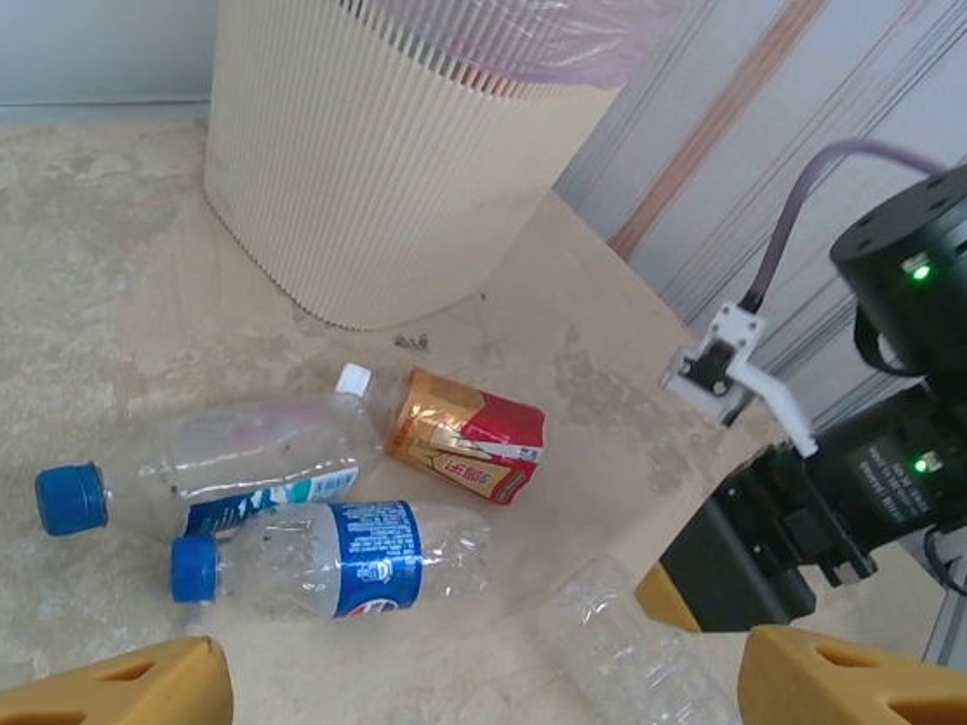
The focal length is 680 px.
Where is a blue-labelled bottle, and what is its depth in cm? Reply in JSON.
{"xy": [360, 560], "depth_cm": 32.1}
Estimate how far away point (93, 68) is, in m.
0.564
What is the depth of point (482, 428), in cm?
40.4
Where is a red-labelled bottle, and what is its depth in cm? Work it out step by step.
Position in the image: (472, 440)
Endpoints: (341, 375), (537, 465)
Apparent size = √((537 - 341)² + (465 - 375)²) = 216 px
Physical size ≈ 12.9 cm
Distance = focal length × physical size / apparent size = 680 × 12.9 / 216 = 40.6 cm
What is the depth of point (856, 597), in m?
0.554
